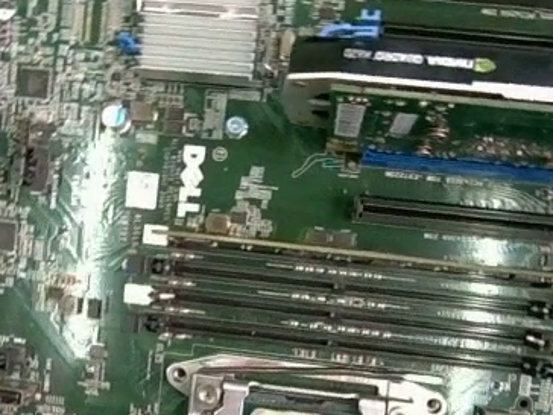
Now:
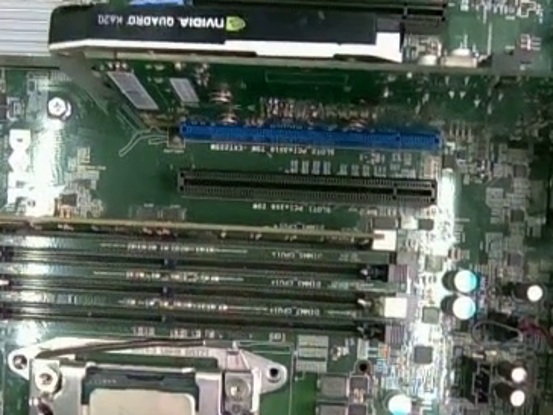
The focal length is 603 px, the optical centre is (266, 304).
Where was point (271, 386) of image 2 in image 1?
out of view
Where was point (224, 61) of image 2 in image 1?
[470, 102]
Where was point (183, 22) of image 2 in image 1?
[431, 60]
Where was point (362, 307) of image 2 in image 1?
[533, 345]
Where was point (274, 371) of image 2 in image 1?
[433, 402]
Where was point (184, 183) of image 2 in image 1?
[363, 209]
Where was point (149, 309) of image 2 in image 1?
[313, 332]
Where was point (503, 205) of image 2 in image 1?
out of view
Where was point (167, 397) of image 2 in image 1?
out of view
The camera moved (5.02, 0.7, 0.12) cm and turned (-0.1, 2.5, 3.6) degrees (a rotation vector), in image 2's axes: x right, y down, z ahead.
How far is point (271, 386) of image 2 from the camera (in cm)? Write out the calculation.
In image 1: out of view, so can't triangulate
Depth by eye ≈ 21.9 cm
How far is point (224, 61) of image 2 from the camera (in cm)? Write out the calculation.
In image 1: (470, 102)
Lens distortion: small
Corrected for the turn = (470, 102) rotated by (0.1, -2.5, -3.6) degrees = (428, 92)
Parallax in x = 428 − 224 = 204 px
Pixels from centre = 428 − 266 = 162 px
Depth = (focal length × move right − pixels from centre × move ahead) / parallax = (603 × 5.02 − 162 × 0.12) / 204 = (3027.06 − 19.44) / 204 = 3007.62 / 204 = 14.7 cm
